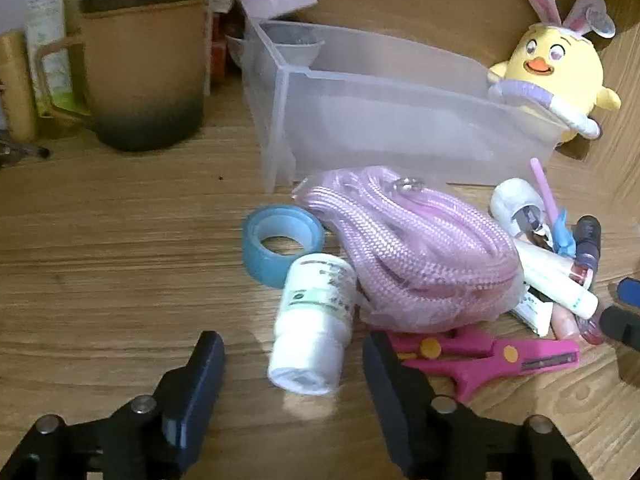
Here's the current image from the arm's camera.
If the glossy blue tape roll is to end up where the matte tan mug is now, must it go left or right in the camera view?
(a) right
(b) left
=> (b) left
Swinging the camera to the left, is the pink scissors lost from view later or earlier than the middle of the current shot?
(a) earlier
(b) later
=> (a) earlier
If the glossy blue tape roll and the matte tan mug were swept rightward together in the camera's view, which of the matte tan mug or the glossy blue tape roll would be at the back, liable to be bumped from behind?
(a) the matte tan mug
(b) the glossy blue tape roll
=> (a) the matte tan mug
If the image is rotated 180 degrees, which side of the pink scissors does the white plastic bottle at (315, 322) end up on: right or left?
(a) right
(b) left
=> (a) right
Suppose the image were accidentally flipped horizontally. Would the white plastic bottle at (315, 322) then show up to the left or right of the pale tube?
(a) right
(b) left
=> (a) right
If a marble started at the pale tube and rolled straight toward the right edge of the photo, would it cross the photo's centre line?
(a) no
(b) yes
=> (a) no
